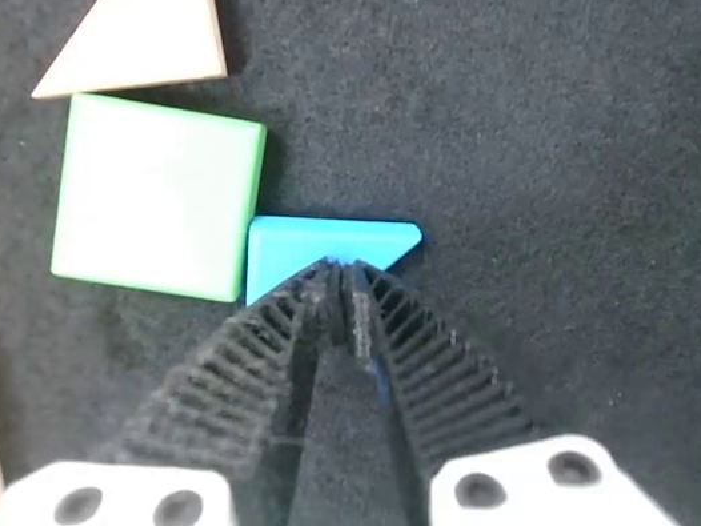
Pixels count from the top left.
Let me check the distance from the light blue triangle near x=328, y=248 to the tan triangle near x=141, y=13. Give it in inches. Roughly is fine. Leave out the unit.
2
Planning a pinch grasp: is the green square near x=155, y=193 narrower than the 2.6 inches finger gap?
yes
